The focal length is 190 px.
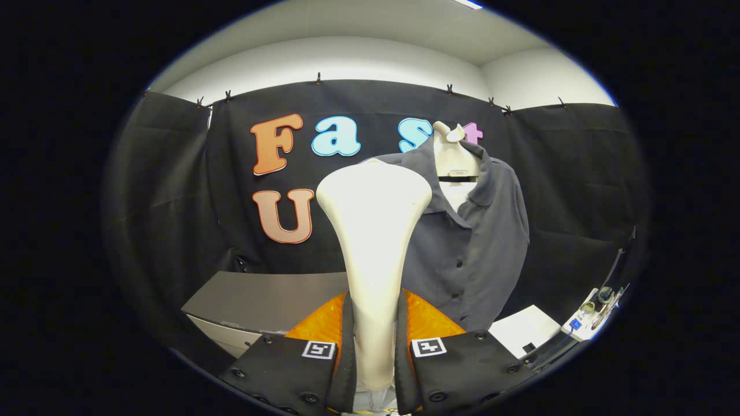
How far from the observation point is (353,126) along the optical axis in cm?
86.4

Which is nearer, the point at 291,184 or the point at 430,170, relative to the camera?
the point at 430,170

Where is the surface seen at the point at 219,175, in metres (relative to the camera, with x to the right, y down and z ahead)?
(-0.866, -0.225, 0.737)

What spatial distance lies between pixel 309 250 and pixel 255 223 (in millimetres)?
353

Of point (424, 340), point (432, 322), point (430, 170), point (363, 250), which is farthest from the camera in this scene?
point (430, 170)

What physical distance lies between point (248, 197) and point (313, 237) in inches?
17.41

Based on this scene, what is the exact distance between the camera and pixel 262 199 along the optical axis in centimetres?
85.5

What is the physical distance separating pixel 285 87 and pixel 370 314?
1.210 meters

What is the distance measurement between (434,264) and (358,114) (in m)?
0.894

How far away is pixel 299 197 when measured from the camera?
35.16 inches

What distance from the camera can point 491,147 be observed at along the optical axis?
41.03 inches

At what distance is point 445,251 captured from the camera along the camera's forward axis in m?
0.352

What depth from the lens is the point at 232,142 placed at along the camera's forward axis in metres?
0.734

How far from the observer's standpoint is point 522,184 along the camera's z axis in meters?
1.043

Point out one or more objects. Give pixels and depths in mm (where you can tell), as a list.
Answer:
- garment steamer (373, 231): 123 mm
- shirt (474, 242): 367 mm
- grey desk (260, 300): 412 mm
- pale hanger form (454, 159)
- white sheet (523, 329)

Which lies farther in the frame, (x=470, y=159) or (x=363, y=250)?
(x=470, y=159)

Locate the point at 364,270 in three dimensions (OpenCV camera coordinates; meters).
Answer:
(-0.007, 0.046, 0.117)

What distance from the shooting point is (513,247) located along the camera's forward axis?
1.280ft
